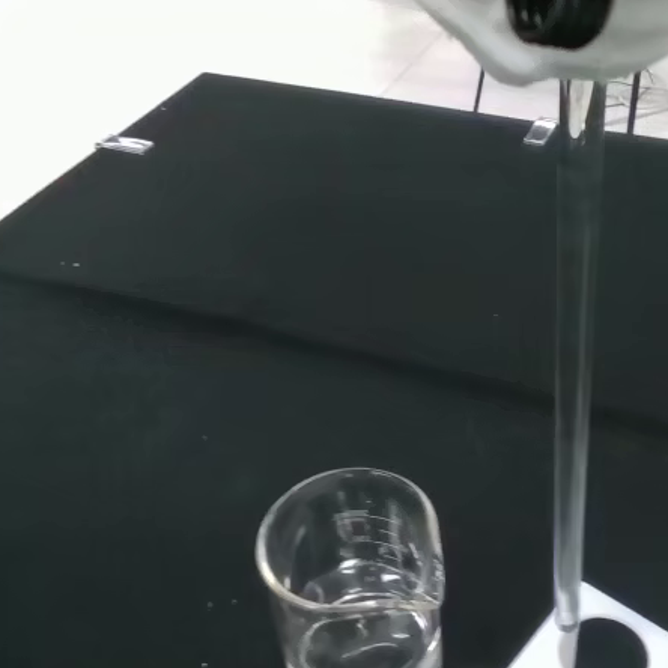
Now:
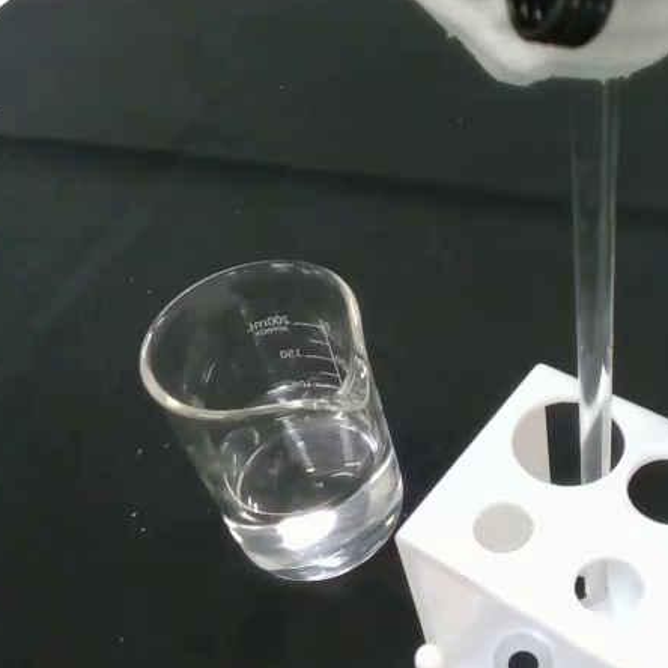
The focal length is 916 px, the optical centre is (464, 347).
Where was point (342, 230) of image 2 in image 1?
[391, 410]
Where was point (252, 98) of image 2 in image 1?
[314, 276]
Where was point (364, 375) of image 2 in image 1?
[439, 579]
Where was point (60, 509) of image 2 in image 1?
[138, 653]
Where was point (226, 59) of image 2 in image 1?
[291, 236]
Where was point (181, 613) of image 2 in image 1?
out of view
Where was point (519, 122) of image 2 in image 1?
[547, 324]
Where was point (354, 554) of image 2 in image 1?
out of view
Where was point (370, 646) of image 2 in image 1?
out of view
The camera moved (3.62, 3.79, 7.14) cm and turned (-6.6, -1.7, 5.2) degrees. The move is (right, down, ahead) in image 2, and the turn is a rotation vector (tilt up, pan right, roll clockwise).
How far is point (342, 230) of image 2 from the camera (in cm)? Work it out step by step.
Match in image 1: (391, 410)
Lens distortion: small
With the camera's turn undone = (391, 410) rotated by (6.6, 1.7, -5.2) degrees = (420, 310)
Disparity in y = 310 - 230 = 80 px
Pixels from centre = 310 - 347 = -37 px
Depth = (focal length · move down - pixels from centre · move ahead) / disparity = (916 · 3.79 - (-37) · 7.14) / 80 = (3471.64 - (-264.18)) / 80 = 3735.82 / 80 = 46.7 cm
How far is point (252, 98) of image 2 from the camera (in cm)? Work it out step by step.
Match in image 1: (314, 276)
Lens distortion: small
With the camera's turn undone = (314, 276) rotated by (6.6, 1.7, -5.2) degrees = (329, 182)
Disparity in y = 182 - 98 = 84 px
Pixels from centre = 182 - 347 = -165 px
Depth = (focal length · move down - pixels from centre · move ahead) / disparity = (916 · 3.79 - (-165) · 7.14) / 84 = (3471.64 - (-1178.1)) / 84 = 4649.74 / 84 = 55.4 cm
